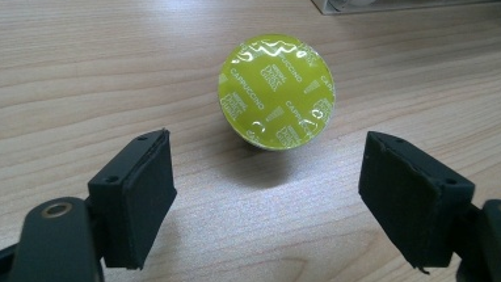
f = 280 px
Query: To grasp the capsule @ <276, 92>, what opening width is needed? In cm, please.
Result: 5.2
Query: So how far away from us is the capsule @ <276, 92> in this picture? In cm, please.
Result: 12.3
